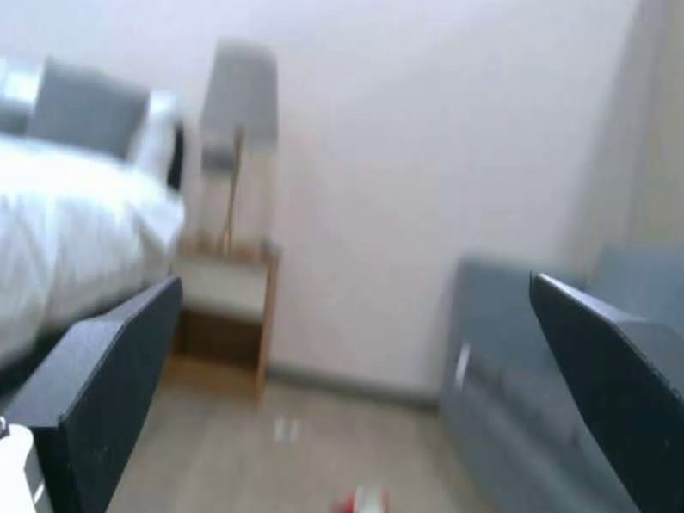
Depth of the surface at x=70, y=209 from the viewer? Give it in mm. Around 973 mm.
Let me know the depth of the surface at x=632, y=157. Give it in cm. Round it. 203 cm.
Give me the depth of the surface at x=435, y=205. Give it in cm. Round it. It's roughly 199 cm from the lens.
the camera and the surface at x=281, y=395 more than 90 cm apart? Yes.
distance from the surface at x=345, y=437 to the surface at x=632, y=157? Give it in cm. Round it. Close to 164 cm.
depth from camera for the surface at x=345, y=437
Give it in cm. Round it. It's 157 cm away.
